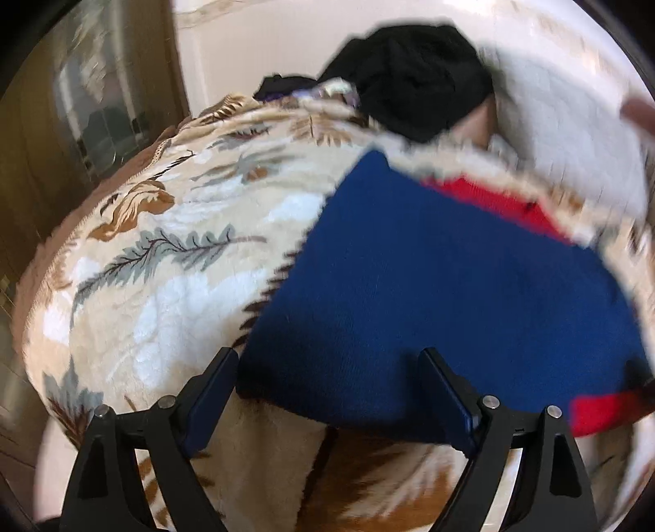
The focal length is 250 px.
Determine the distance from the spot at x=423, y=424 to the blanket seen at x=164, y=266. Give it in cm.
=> 21.5 centimetres
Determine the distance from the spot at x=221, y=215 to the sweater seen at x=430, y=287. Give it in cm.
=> 20.7 centimetres
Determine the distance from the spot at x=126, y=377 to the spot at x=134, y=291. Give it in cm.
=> 7.8 centimetres
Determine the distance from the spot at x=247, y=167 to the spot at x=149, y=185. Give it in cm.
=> 14.7 centimetres
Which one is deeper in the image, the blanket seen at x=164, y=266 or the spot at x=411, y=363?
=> the blanket seen at x=164, y=266
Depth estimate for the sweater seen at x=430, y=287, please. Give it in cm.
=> 15.1 centimetres
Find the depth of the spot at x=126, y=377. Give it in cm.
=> 12.4 centimetres
